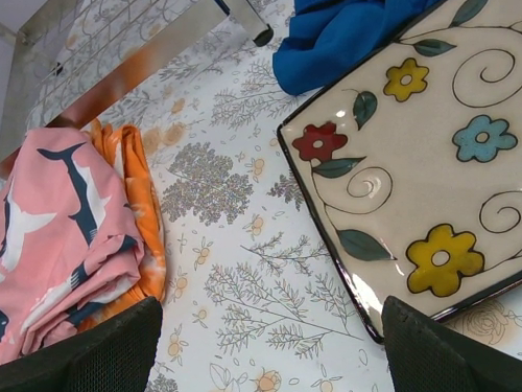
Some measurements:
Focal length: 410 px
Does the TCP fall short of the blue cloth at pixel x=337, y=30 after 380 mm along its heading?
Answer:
no
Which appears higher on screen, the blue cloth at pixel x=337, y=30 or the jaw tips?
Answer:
The blue cloth at pixel x=337, y=30 is higher in the image.
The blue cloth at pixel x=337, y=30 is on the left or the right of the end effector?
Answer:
The blue cloth at pixel x=337, y=30? right.
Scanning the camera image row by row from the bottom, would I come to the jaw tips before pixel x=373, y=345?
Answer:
No.
